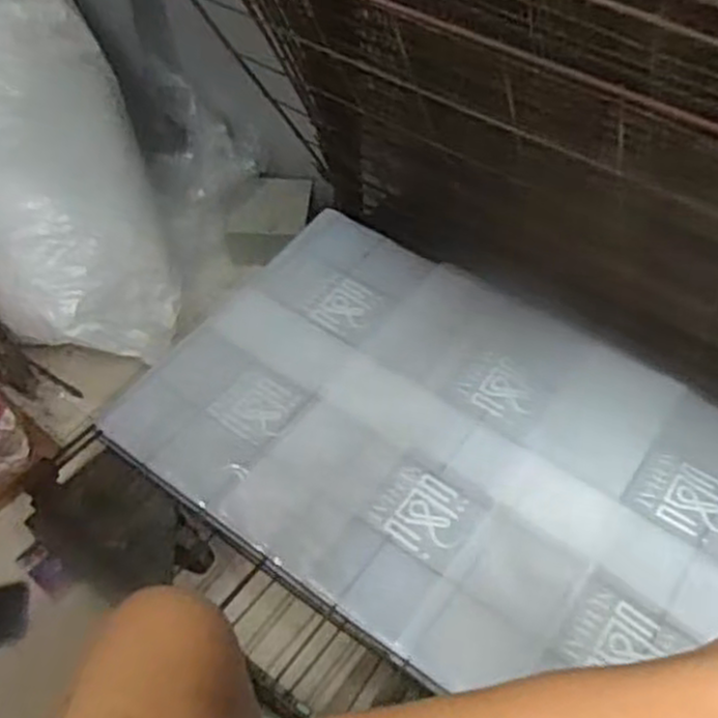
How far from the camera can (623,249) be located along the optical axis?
0.954 meters

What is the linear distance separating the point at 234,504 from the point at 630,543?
0.471 m

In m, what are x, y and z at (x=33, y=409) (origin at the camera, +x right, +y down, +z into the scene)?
(-0.513, 0.077, 1.298)

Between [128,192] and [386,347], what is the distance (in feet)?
1.537

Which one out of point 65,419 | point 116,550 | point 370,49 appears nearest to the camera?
point 370,49

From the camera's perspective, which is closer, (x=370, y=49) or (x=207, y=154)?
(x=370, y=49)

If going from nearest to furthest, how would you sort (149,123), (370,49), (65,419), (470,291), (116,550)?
1. (370,49)
2. (116,550)
3. (470,291)
4. (65,419)
5. (149,123)

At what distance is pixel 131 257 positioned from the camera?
1.237 metres

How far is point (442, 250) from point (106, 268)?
0.511 meters

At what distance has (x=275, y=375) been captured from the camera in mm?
1080

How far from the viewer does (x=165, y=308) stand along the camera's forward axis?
4.355ft

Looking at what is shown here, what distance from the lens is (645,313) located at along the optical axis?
990 millimetres

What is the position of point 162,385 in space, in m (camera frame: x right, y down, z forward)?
(-0.258, 0.033, 1.071)

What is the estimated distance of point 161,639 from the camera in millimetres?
557

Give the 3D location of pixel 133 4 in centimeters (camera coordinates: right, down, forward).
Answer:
(-39.2, -61.6, 136.1)

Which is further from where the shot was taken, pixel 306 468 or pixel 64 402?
pixel 64 402

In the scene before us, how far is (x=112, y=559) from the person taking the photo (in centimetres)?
99.6

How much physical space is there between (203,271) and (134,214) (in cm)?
20.2

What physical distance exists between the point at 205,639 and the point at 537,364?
0.663 metres

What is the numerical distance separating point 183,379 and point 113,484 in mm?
156

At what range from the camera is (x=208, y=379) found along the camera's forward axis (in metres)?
1.070

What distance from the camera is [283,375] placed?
1.082 meters

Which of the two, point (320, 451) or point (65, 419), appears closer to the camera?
point (320, 451)
